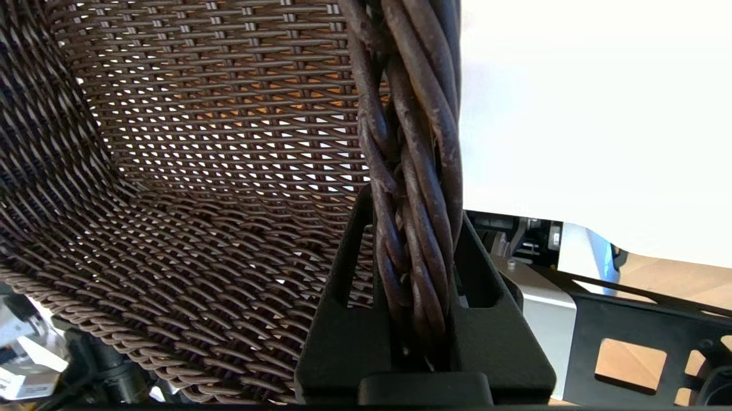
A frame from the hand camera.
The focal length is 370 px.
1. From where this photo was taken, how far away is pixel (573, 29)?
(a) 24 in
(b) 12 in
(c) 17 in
b
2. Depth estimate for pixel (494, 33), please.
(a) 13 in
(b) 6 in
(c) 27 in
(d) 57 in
a
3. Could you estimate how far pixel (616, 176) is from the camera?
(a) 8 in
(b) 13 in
b
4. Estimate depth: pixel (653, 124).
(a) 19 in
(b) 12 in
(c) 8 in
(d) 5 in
b
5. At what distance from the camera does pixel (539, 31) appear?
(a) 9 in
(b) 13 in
b
